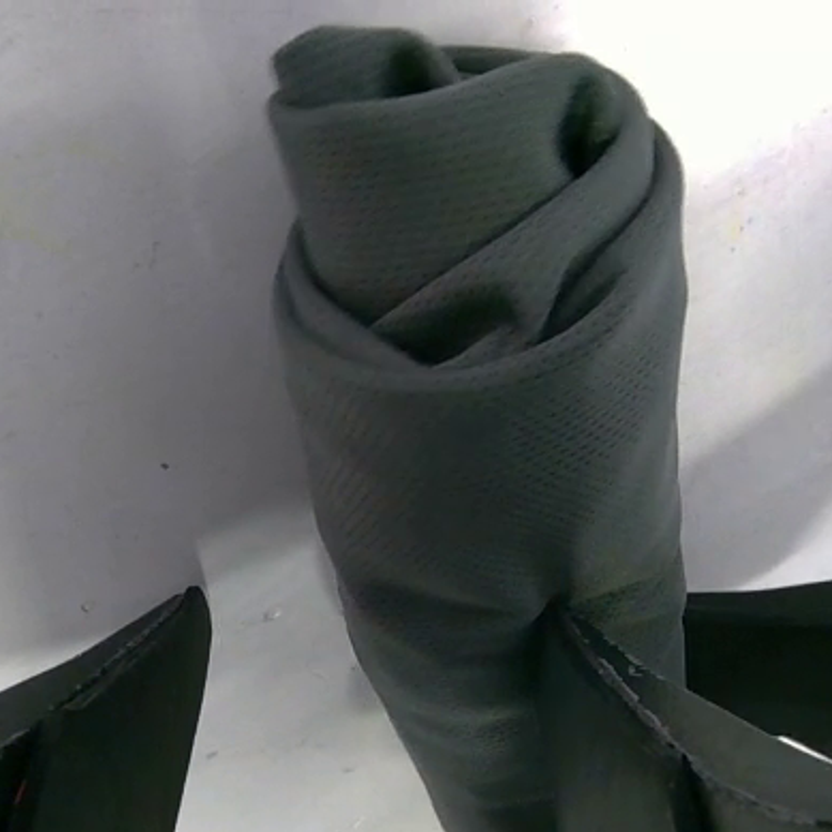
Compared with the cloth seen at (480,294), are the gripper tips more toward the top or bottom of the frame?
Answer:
The gripper tips are nearer the bottom of the frame than the cloth seen at (480,294).
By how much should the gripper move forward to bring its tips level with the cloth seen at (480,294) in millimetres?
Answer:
Projected onto the approach axis, the distance from the fingertips to the cloth comes to 9 millimetres.
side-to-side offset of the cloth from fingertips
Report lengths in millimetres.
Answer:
Relative to the jaws, the side-to-side position of the cloth is 16 millimetres to the right.
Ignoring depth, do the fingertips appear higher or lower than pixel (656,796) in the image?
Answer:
In the image, the fingertips appear higher than pixel (656,796).
